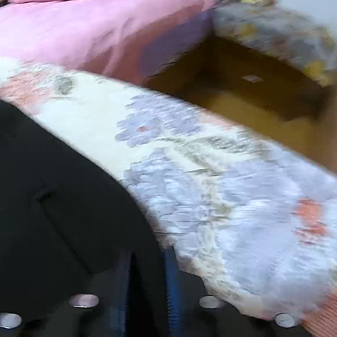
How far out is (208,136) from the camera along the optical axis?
0.625 feet

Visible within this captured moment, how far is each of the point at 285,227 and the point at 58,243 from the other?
5.53 inches

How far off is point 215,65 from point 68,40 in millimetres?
799

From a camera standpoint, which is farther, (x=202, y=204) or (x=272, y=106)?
(x=272, y=106)

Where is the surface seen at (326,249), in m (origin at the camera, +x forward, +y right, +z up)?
(0.136, 0.107, -0.050)

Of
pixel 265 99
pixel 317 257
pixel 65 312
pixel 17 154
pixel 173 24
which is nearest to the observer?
pixel 65 312

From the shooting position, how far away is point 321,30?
0.902m

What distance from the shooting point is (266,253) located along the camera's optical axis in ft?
0.446

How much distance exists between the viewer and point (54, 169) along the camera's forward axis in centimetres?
16.1

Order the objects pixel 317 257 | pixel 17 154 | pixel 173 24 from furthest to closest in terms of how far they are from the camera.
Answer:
pixel 173 24 → pixel 17 154 → pixel 317 257

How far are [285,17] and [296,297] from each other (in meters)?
1.244

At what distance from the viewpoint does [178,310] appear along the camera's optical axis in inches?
2.83

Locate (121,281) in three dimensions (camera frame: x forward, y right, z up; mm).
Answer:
(86, -17, -42)

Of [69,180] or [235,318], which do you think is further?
[69,180]

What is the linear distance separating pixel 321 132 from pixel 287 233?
3.272ft

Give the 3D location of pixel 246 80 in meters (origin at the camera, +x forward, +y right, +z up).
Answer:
(1.121, 0.384, 0.432)

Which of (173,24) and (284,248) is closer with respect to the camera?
(284,248)

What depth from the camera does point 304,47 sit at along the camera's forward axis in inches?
31.75

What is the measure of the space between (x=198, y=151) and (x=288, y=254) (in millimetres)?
95

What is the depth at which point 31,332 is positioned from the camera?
0.180ft

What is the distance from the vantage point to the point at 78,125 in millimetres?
201

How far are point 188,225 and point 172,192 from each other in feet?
0.081

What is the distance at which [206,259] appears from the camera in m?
0.135
